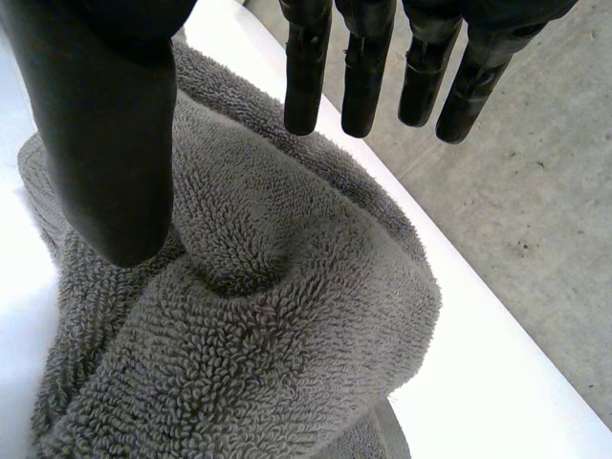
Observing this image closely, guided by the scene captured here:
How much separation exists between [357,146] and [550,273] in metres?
0.34

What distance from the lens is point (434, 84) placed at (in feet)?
0.50

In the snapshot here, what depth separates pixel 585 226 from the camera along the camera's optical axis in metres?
0.49

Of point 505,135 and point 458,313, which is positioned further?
point 505,135

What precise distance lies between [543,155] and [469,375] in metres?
0.34

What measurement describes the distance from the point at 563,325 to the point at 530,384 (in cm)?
13.0

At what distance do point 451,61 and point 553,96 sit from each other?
0.16 metres

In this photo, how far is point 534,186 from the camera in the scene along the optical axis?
1.727 feet

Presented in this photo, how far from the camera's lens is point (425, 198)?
2.041 ft

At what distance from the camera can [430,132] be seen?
614 millimetres

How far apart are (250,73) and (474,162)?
1.198ft

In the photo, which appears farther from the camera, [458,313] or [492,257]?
[492,257]

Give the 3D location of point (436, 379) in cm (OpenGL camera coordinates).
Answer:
(11.6, -13.3, -32.5)

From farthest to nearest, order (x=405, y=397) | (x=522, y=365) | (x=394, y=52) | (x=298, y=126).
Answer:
1. (x=394, y=52)
2. (x=522, y=365)
3. (x=405, y=397)
4. (x=298, y=126)

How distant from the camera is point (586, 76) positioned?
49.0 centimetres

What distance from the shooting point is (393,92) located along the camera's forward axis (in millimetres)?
655

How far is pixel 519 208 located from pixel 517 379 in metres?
0.24

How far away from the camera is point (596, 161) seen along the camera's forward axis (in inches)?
19.04

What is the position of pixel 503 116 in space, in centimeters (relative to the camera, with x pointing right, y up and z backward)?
(29.5, 16.2, -55.0)

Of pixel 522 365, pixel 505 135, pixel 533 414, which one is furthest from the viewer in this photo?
pixel 505 135

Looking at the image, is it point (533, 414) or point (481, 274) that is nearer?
point (533, 414)

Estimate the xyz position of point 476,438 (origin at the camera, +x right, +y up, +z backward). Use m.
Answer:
(0.142, -0.173, -0.304)

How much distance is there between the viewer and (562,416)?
0.42 metres
